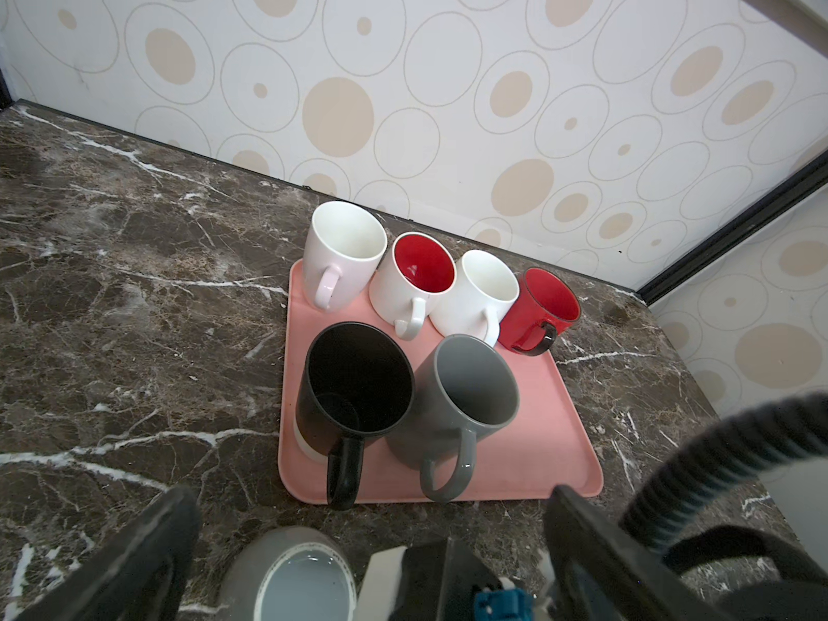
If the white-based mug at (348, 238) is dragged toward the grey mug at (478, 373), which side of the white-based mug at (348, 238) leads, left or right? Right.
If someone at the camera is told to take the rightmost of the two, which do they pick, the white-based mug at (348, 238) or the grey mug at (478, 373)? The grey mug.
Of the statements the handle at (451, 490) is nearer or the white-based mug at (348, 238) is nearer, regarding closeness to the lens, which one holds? The handle is nearer.
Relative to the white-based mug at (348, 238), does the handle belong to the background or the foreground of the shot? The foreground.
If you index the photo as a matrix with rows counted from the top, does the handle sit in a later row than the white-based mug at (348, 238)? Yes.
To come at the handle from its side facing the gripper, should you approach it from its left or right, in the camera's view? Left.
